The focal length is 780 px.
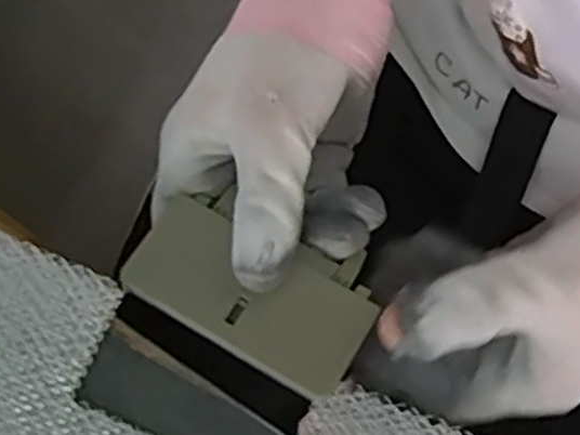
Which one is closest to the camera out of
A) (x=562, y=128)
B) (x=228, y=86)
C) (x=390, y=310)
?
(x=390, y=310)

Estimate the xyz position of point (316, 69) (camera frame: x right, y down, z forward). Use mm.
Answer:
(9, -52, 277)

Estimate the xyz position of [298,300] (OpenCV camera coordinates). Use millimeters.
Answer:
(3, 30, 283)

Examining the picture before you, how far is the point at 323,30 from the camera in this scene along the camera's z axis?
28.1 cm

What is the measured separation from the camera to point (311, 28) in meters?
0.279

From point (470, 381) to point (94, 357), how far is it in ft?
0.446

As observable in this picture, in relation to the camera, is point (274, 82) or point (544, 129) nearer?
point (274, 82)

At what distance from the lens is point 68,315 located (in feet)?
0.895

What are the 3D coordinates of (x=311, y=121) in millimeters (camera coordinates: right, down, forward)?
(7, -34, 277)

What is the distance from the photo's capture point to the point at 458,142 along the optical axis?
0.392 m

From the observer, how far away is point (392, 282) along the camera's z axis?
315 mm

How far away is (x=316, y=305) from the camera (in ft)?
0.930

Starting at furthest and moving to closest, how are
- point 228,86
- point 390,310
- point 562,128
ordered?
point 562,128
point 228,86
point 390,310

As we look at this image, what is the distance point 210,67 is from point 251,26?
25 millimetres

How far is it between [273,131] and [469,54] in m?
0.144

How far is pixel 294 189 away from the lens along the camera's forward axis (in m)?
0.275

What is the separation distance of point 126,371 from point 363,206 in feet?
0.333

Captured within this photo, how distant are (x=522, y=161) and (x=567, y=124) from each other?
3.2 cm

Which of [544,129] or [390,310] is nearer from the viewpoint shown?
[390,310]

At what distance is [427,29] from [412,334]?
186mm

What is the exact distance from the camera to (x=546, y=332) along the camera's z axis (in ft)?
0.877

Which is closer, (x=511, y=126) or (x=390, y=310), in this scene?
(x=390, y=310)

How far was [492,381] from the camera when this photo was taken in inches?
11.27
